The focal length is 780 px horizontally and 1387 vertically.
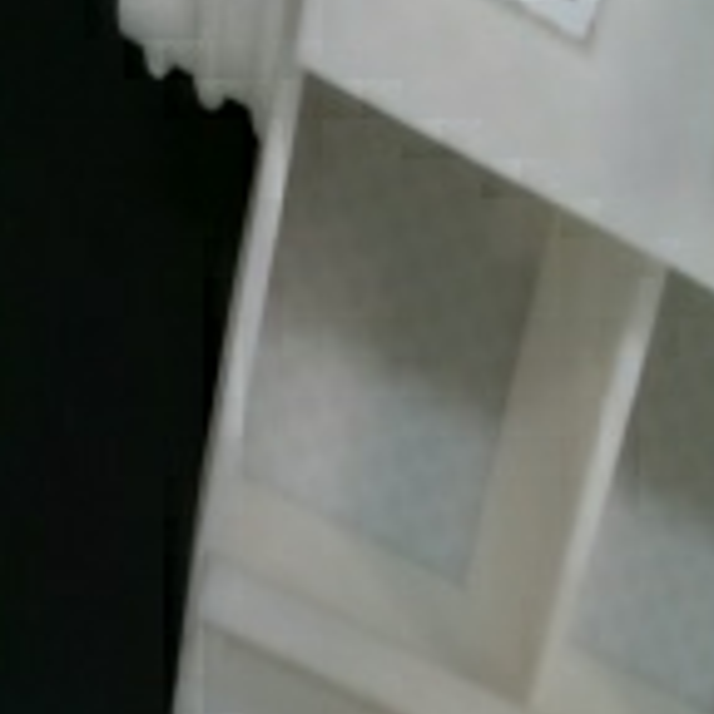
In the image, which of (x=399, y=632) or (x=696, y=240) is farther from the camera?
(x=399, y=632)

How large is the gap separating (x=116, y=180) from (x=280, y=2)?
0.06 meters

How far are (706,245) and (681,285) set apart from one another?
0.211 feet

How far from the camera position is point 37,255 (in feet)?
0.53

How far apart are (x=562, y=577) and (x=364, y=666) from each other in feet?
0.12

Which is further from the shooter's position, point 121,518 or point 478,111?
point 121,518

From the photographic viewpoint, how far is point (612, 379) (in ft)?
0.44

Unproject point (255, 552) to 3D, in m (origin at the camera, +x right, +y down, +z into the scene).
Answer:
(-0.020, 0.022, 0.156)

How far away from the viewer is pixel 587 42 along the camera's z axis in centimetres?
10.9

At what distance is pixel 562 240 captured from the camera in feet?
0.54

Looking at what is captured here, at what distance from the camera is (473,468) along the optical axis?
0.18m

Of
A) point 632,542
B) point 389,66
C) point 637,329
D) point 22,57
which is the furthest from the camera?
point 632,542

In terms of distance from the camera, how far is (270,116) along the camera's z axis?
0.12 m

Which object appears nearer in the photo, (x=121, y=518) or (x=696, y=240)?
(x=696, y=240)

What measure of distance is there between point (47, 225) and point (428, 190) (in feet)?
0.26

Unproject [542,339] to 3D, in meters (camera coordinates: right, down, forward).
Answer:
(0.038, -0.002, 0.167)

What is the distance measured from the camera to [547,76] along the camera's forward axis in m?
0.11

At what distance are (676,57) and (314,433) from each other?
3.43 inches

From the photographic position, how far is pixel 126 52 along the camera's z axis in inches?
6.18

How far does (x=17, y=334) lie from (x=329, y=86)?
0.239ft

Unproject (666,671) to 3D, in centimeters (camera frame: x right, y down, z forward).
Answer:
(7.3, 4.2, 19.1)

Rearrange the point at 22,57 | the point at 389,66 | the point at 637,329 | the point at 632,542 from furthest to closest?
1. the point at 632,542
2. the point at 22,57
3. the point at 637,329
4. the point at 389,66

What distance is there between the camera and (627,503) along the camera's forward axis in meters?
0.18
